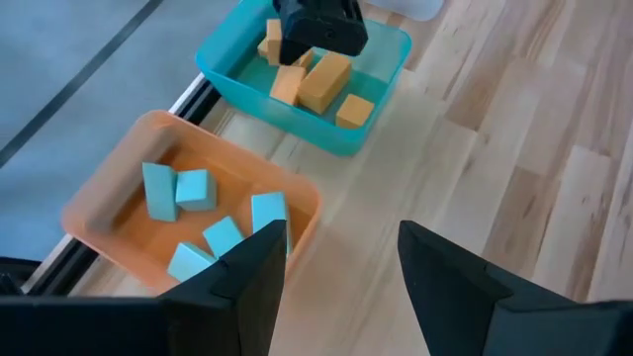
**Question:** how much further does the gripper need to advance to be level with the teal tray at pixel x=238, y=72
Use cm. Answer in JSON.
**Answer:** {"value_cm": 30.0}

**Question:** How far do the arm's fingertips sit from the tan block at pixel x=323, y=83? Use cm. Answer in JSON.
**Answer:** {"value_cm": 25.2}

**Question:** Given the gripper's current pointing direction, how far ahead of the fingertips is the orange tray at pixel x=106, y=219? Use cm. Answer in JSON.
**Answer:** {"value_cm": 17.0}

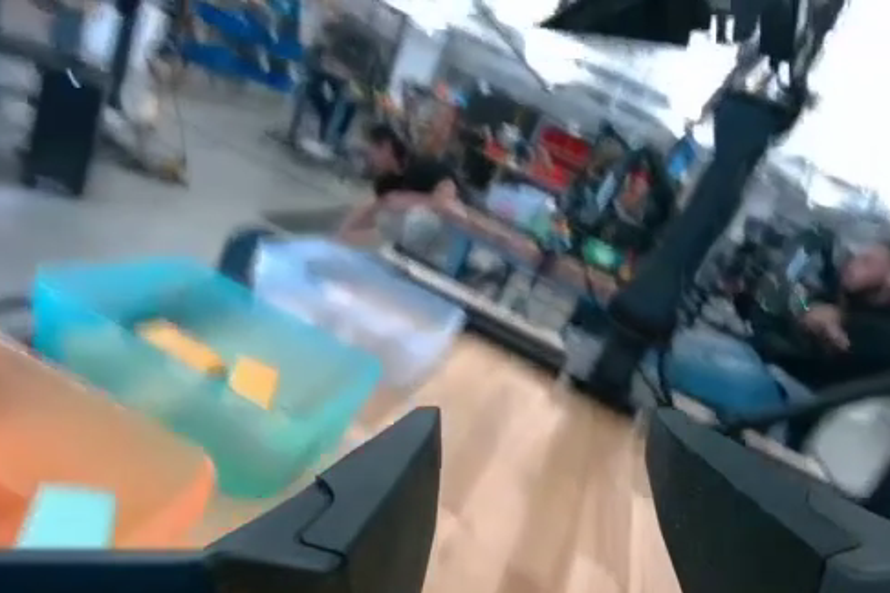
**Question:** how much further does the gripper need to advance to be level with the teal block at pixel x=70, y=511
Use cm. Answer in JSON.
**Answer:** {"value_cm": 10.9}

**Question:** How far do the arm's fingertips sit from the orange tray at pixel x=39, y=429? Use cm. Answer in JSON.
**Answer:** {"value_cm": 28.5}

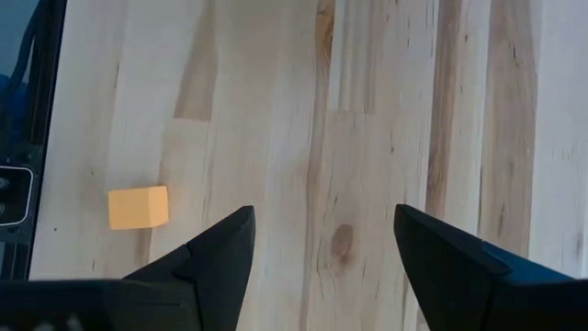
**Question:** how much further does the gripper need to advance to be level with the orange block
Use cm. Answer in JSON.
**Answer:** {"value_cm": 9.3}

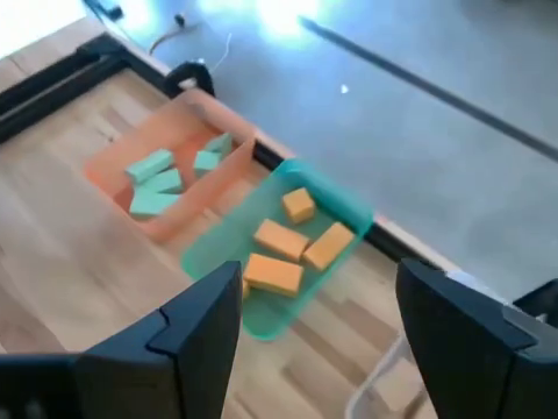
**Question:** how much further does the gripper need to advance to be level with the orange block at pixel x=271, y=274
Use cm. Answer in JSON.
**Answer:** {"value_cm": 27.1}

